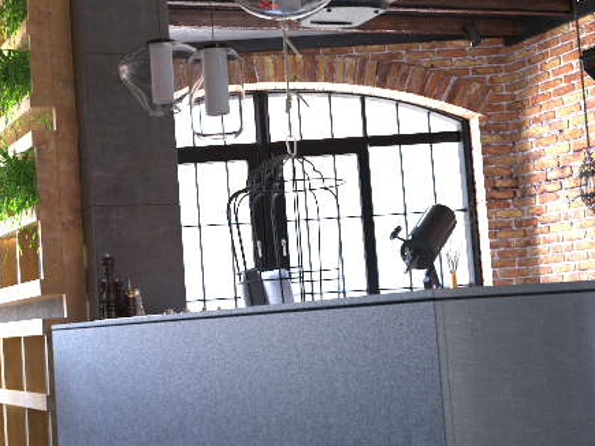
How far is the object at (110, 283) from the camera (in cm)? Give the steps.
Opposite edges: (109, 255), (109, 318)
Physical size: about 26.6 cm
Size in the image = 318 - 255 = 63 px
Focal length: about 1210 px
Depth = focal length * physical size / size in the image = 1210 * 26.6 / 63 = 510.9 cm
